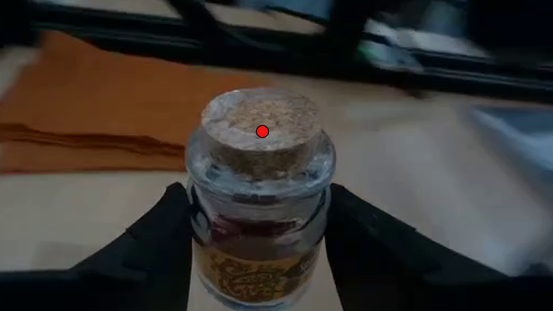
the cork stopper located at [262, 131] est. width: 0.025 m
